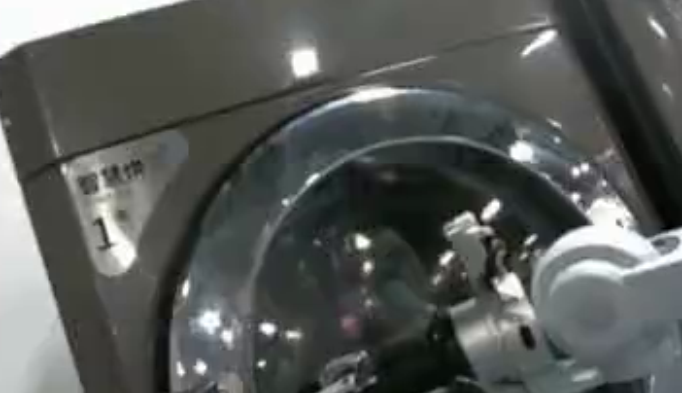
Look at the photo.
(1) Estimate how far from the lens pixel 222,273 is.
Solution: 0.586 m
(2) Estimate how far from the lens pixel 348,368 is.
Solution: 0.518 m
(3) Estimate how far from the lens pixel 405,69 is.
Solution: 0.734 m
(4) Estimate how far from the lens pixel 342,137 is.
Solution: 0.650 m
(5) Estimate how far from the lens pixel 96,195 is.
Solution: 0.593 m
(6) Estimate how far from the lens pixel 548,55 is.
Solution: 0.801 m
